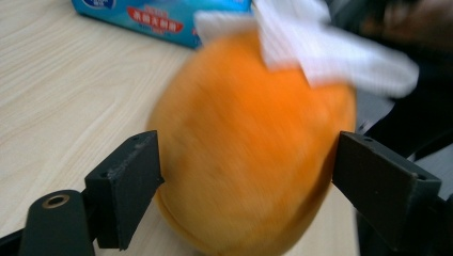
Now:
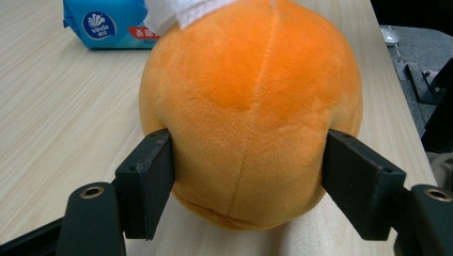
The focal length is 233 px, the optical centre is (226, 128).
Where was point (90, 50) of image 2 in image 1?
[78, 14]
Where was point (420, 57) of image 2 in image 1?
[362, 109]
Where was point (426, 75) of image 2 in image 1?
[363, 125]
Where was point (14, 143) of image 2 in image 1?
out of view
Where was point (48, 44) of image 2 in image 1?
out of view
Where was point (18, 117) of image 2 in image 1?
out of view
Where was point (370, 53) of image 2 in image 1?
hidden
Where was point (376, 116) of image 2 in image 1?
hidden
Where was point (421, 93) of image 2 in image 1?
hidden
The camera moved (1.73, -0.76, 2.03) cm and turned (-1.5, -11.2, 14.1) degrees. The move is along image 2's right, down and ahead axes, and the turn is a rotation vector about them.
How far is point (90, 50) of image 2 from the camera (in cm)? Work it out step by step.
Same point in image 1: (78, 14)
Lens distortion: small
Without the rotation = (78, 14) rotated by (1.5, 11.2, -14.1) degrees = (113, 50)
Disparity in x = 113 - 90 = 23 px
Pixels from centre = 113 - 226 = -113 px
Depth = (focal length · move right - pixels from centre · move ahead) / disparity = (233 · 1.73 - (-113) · 2.03) / 23 = (403.09 - (-229.39)) / 23 = 632.48 / 23 = 27.5 cm
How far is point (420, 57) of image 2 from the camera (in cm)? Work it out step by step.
Same point in image 1: (362, 109)
Lens distortion: small
Without the rotation = (362, 109) rotated by (1.5, 11.2, -14.1) degrees = (421, 56)
Disparity in x = 421 - 420 = 1 px, too small to triangulate
Depth by eye ≈ 126.7 cm
